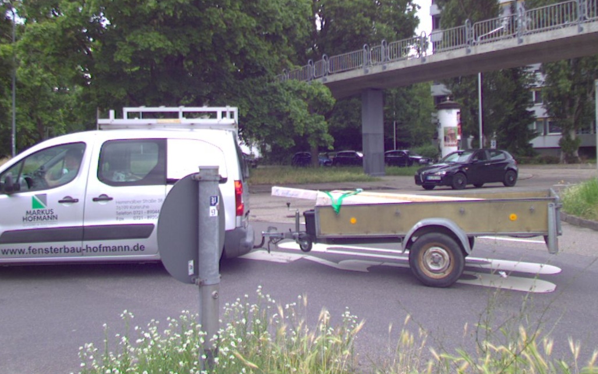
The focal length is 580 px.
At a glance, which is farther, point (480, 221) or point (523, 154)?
point (523, 154)

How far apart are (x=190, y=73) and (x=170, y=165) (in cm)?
2146

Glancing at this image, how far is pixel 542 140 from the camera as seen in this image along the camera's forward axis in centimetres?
5694

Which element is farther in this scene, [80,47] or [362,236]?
[80,47]

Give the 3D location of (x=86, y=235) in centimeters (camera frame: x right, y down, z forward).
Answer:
(-242, 53, 656)

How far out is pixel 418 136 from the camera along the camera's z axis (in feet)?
195

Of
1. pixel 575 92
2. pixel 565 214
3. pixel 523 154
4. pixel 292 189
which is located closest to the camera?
pixel 565 214

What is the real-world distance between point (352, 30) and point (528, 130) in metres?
26.9

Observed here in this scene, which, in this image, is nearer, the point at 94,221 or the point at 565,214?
the point at 565,214

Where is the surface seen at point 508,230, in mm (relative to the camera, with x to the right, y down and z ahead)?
(2116, 424, 6029)

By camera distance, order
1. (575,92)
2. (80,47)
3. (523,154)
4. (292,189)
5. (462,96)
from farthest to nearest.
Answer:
(523,154)
(462,96)
(575,92)
(80,47)
(292,189)

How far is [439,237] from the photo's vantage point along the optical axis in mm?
6065

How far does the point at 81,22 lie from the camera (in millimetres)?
18561

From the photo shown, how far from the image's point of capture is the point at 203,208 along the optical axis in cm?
660

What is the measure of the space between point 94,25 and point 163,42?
3062 mm

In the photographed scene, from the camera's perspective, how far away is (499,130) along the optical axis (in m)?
53.7

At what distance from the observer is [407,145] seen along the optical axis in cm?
6720

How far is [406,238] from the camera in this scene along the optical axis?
645cm

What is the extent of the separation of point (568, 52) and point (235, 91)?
12.8m

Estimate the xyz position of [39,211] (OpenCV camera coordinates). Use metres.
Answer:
(-2.96, 0.27, 6.52)

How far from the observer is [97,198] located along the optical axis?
21.6 feet

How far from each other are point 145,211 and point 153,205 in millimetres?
101

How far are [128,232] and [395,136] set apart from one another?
5356 cm
